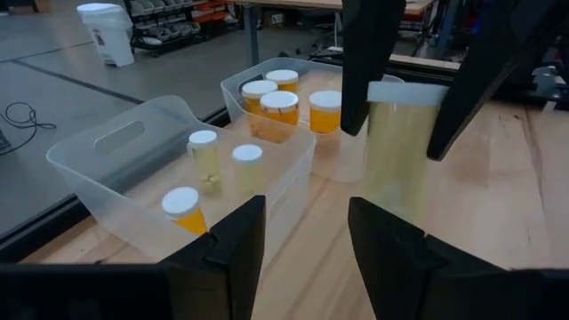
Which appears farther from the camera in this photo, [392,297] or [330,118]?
[330,118]

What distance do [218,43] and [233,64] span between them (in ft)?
3.22

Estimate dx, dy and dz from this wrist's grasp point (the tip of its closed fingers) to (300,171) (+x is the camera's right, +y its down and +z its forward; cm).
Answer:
(0.1, -1.3, 11.9)

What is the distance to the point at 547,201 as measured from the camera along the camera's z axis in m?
0.29

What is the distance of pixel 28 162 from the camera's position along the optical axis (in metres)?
1.75

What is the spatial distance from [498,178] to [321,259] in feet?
0.77

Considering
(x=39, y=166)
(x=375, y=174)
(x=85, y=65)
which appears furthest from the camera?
(x=85, y=65)

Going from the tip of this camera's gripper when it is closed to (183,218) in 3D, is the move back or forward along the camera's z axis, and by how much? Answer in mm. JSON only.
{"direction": "forward", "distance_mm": 90}

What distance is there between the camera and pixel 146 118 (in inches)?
12.00

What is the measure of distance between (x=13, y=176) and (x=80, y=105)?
3.117 ft

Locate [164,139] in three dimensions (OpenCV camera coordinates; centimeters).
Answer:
(-14.3, -2.8, 33.7)

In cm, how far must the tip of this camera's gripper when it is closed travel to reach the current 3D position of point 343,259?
15.1

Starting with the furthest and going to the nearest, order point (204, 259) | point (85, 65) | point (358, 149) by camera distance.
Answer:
point (85, 65), point (358, 149), point (204, 259)

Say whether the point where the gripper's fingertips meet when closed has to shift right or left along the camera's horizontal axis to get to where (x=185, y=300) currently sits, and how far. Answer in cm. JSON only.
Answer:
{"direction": "left", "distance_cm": 2.4}

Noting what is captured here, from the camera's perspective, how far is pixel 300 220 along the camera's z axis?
277mm

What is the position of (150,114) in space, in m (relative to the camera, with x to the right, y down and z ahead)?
(-0.146, -0.053, 0.308)

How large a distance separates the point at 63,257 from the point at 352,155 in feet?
1.00

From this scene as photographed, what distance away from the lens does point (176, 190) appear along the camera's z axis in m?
0.21

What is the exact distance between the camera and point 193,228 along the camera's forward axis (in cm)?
21.1

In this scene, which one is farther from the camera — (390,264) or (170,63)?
(170,63)

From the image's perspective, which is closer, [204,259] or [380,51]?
[204,259]

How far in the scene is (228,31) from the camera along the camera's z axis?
434.1 centimetres

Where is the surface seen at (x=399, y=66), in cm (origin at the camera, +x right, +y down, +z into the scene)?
(23.2, -19.9, 58.8)

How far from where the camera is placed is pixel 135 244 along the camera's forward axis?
0.796 ft

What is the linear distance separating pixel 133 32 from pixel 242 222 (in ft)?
13.20

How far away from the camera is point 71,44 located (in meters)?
3.64

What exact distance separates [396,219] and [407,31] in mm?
3693
